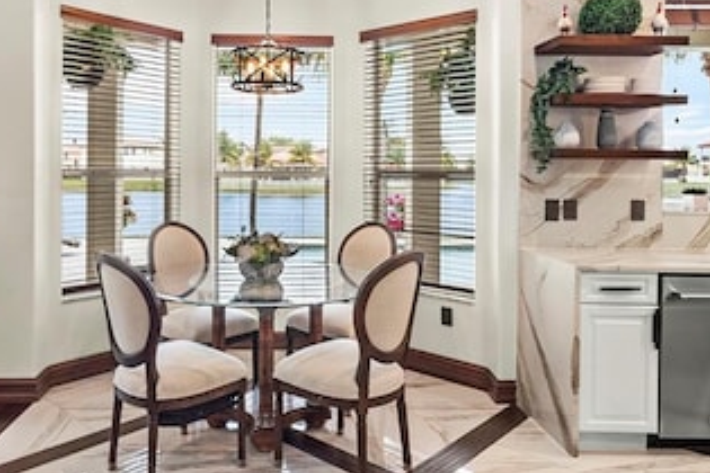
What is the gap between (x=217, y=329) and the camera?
11.7ft

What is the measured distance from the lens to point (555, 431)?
12.0 feet

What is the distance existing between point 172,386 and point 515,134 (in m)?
2.34

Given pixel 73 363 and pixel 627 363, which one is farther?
pixel 73 363

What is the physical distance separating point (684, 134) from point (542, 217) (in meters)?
0.98

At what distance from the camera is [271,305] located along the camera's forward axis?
2997mm

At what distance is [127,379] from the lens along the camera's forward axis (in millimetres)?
3002

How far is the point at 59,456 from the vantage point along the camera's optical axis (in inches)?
127

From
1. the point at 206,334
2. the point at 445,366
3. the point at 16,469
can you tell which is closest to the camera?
the point at 16,469

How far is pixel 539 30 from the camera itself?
3.98 metres

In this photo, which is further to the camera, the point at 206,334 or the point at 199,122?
the point at 199,122

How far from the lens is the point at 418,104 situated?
15.3ft

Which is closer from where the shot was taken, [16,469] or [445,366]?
[16,469]

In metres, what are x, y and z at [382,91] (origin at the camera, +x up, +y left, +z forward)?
(1.02, -0.18, 4.83)

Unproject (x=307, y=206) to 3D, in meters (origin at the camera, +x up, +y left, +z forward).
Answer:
(0.23, 0.35, 5.02)

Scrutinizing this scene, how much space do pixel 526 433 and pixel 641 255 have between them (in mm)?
1099

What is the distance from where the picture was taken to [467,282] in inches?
178

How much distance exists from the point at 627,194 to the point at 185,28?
3.06 m

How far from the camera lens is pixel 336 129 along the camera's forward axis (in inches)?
195

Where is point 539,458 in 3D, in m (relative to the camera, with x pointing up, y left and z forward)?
(-1.02, -0.84, 3.45)

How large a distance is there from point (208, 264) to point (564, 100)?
228 cm

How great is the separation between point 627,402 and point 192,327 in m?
2.16

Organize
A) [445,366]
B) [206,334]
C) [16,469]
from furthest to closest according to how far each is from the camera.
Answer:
1. [445,366]
2. [206,334]
3. [16,469]
